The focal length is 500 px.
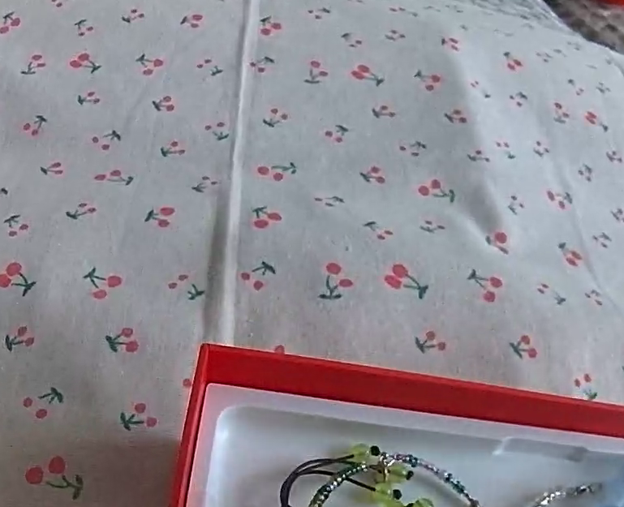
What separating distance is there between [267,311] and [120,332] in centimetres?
5.6

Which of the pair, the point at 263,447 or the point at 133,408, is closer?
the point at 263,447

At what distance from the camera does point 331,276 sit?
0.239m

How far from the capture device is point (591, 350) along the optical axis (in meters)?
0.238

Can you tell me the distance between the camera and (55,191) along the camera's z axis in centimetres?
25.7

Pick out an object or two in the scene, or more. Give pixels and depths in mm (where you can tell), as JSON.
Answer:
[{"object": "bedspread", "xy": [268, 193], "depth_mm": 277}, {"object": "red box", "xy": [455, 387], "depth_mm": 160}, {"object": "green bead bracelet", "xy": [392, 486]}]

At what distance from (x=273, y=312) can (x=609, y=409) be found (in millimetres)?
125

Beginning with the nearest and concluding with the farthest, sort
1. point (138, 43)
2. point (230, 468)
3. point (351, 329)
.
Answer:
point (230, 468) → point (351, 329) → point (138, 43)

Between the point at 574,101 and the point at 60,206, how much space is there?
316 mm

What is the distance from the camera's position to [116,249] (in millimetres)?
237

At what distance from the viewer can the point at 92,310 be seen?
0.214m

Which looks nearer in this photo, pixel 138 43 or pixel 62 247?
pixel 62 247

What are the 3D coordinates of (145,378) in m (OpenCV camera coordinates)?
(-0.058, 0.041, 0.198)

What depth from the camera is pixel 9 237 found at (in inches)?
9.14

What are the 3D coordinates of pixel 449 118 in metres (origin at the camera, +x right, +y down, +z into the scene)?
(0.075, -0.078, 0.325)

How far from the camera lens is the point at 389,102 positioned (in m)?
0.327

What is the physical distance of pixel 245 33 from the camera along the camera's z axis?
338 mm

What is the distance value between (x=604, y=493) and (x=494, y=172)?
0.626ft
